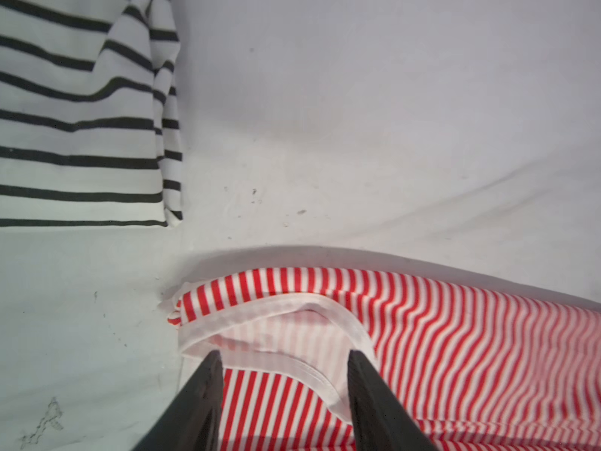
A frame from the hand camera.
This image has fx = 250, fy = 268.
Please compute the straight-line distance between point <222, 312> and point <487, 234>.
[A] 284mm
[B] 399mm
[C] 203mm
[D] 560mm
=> C
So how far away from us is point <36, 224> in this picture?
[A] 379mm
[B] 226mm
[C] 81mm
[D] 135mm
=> D
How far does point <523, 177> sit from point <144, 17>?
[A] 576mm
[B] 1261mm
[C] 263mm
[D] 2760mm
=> C
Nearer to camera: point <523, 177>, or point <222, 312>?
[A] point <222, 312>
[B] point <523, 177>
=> A
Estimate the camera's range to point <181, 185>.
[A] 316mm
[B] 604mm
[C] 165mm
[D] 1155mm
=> C
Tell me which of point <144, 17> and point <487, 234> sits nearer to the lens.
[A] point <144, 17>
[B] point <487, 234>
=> A
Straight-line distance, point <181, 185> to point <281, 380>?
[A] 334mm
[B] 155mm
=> B
